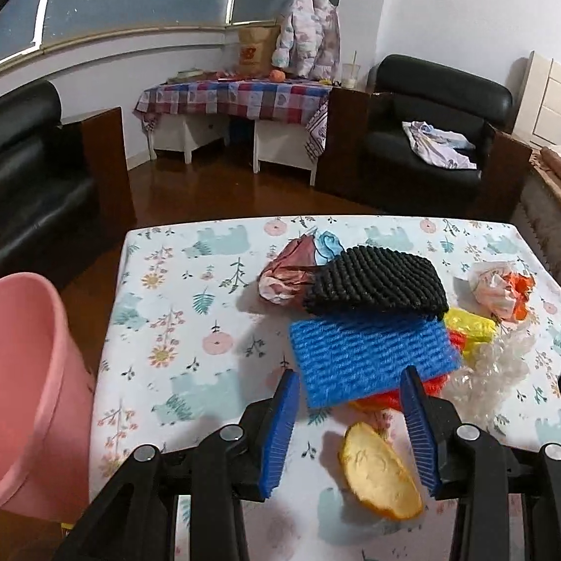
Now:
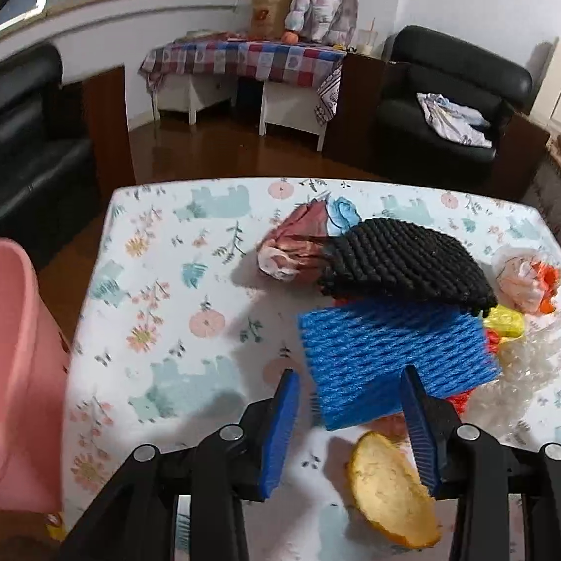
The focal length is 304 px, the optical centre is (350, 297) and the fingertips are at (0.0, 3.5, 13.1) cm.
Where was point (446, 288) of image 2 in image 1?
[400, 300]
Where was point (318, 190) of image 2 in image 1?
[307, 226]
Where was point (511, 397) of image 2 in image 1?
[482, 390]
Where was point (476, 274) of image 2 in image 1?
[431, 287]
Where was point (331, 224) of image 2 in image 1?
[318, 255]
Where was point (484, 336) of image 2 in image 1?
[447, 338]
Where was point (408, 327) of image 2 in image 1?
[380, 336]
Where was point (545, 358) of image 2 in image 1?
[516, 356]
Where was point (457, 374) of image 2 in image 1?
[423, 369]
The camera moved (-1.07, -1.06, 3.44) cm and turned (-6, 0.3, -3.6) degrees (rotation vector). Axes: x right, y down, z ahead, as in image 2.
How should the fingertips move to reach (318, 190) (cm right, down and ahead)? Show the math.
Match in image 1: (307, 226)
Lens distortion: small
Without the rotation = (307, 226) rotated by (6, -0.3, 3.6) degrees = (310, 189)
Disparity in x = 310 - 318 = -8 px, too small to triangulate
Depth by eye ≈ 27.0 cm
Right of the camera ≈ -3.0 cm
Down from the camera ≈ -10.0 cm
Offset = (right, down, depth) - fingertips = (-3.0, -10.0, 27.0) - (0.0, 3.5, 13.1) = (-3.0, -13.5, 13.9) cm
Between the fingers? no
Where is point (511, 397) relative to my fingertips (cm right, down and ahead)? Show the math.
Match in image 1: (482, 390)
Lens distortion: too large to triangulate
Depth by eye ≈ 15.2 cm
Right of the camera ≈ 9.4 cm
Down from the camera ≈ 5.8 cm
Offset = (right, down, depth) - fingertips = (9.4, 5.8, 15.2) - (0.0, 3.5, 13.1) = (9.4, 2.3, 2.1) cm
Between the fingers? no
